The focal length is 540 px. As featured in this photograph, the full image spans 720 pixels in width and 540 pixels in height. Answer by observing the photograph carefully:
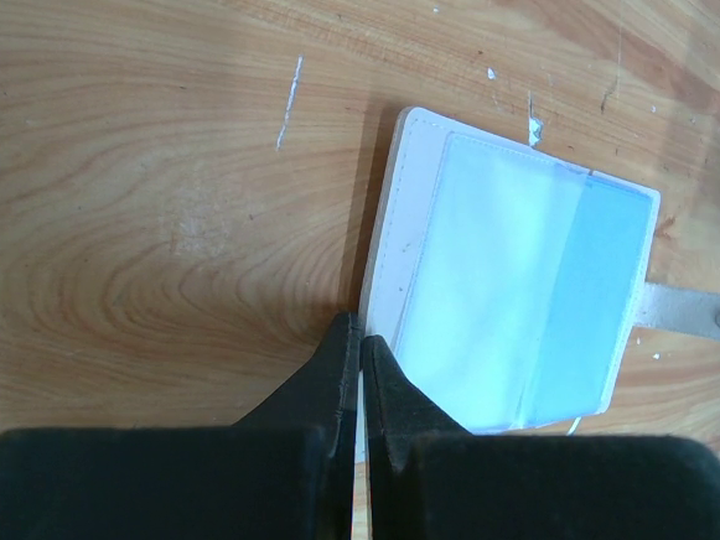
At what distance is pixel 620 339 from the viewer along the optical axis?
0.737 feet

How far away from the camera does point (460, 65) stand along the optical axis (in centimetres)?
15.7

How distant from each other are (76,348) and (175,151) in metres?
0.046

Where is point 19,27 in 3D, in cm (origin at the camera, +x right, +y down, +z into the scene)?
(-6.0, -4.3, 9.5)

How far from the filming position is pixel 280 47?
0.406 feet

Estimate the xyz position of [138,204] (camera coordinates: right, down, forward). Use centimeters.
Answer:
(-4.6, -1.4, 11.3)

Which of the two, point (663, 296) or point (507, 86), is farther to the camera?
point (663, 296)

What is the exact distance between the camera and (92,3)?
101mm

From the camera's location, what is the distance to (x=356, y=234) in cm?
14.7

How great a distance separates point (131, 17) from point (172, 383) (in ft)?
0.257

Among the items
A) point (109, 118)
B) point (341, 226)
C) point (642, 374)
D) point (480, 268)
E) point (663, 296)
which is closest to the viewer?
point (109, 118)

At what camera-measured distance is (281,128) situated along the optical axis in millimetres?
128

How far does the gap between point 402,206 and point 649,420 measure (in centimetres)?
23.1

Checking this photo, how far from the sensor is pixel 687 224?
267 mm

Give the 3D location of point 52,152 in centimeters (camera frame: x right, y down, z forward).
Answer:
(-5.8, -2.2, 10.2)

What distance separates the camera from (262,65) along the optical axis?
0.122 meters

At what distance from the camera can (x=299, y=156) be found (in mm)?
132

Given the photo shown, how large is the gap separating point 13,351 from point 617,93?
21.5 cm

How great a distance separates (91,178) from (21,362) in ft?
0.127

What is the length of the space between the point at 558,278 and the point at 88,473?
0.183m

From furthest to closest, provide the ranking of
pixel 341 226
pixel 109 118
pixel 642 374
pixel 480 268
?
pixel 642 374 > pixel 480 268 > pixel 341 226 > pixel 109 118

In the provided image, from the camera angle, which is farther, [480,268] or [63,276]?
[480,268]
